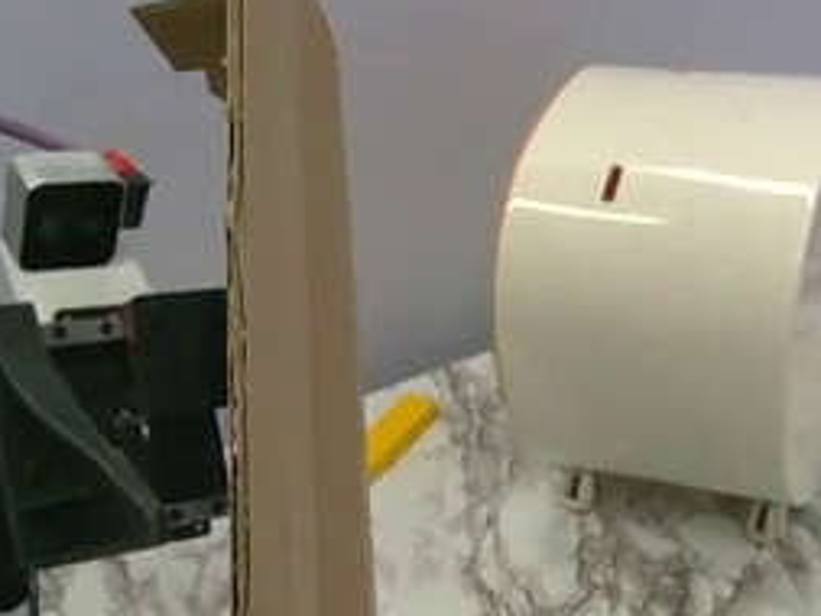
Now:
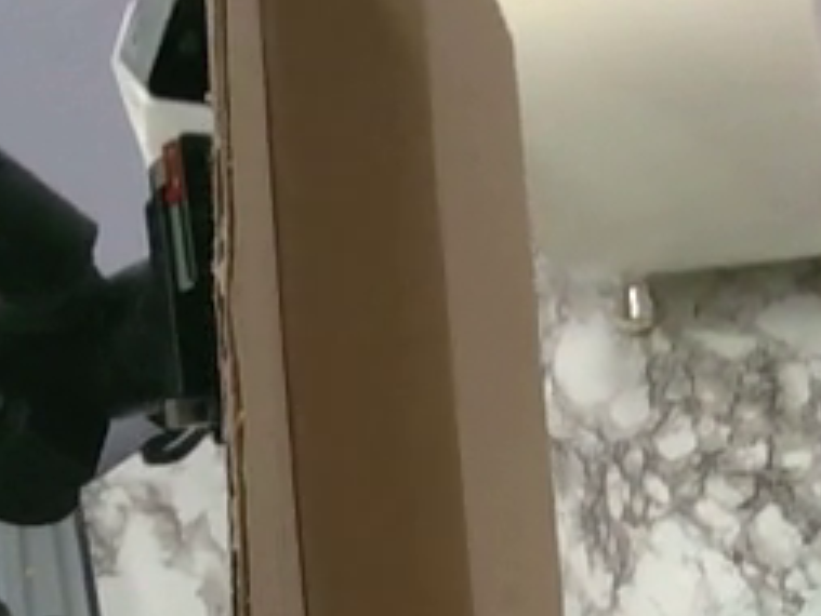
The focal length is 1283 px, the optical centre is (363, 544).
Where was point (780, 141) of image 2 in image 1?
[740, 414]
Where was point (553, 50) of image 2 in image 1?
[575, 279]
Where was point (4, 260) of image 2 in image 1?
moved
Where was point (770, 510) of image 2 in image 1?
out of view
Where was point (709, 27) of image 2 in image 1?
[705, 314]
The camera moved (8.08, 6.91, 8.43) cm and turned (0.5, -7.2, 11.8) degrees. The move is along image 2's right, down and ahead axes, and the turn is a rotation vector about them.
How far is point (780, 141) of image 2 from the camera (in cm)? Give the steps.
Match in image 1: (740, 414)
Lens distortion: small
Without the rotation = (740, 414) rotated by (-0.5, 7.2, -11.8) degrees = (885, 325)
Parallax in y = 325 - 141 = 184 px
Pixels from centre = 325 - 544 = -219 px
Depth = (focal length * move down - pixels from centre * move ahead) / parallax = (1283 * 6.91 - (-219) * 8.43) / 184 = (8865.53 - (-1846.17)) / 184 = 10711.7 / 184 = 58.2 cm
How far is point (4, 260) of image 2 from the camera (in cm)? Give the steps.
Match in image 1: it moved, so can't triangulate
Depth ~ 45.7 cm
